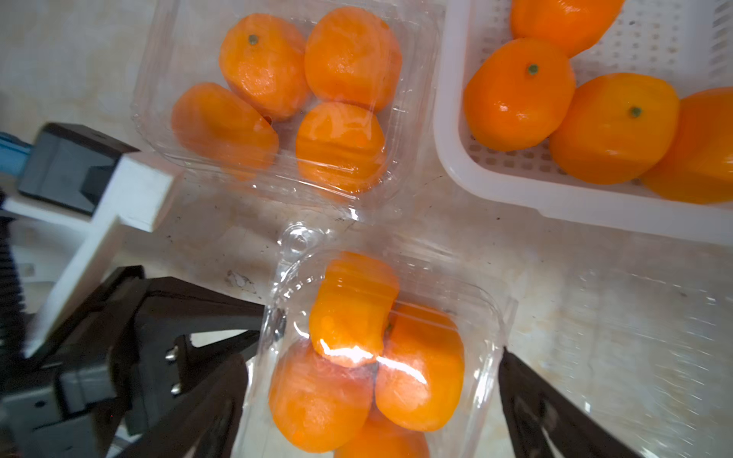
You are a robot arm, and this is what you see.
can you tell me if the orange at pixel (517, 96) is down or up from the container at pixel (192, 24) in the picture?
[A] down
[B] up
A
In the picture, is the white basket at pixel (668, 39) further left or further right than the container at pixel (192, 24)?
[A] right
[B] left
A
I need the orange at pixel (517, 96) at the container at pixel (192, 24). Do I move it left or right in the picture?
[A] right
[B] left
B
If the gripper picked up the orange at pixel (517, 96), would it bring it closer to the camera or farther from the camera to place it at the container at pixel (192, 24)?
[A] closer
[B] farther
B
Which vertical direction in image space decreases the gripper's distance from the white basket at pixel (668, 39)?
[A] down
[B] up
B
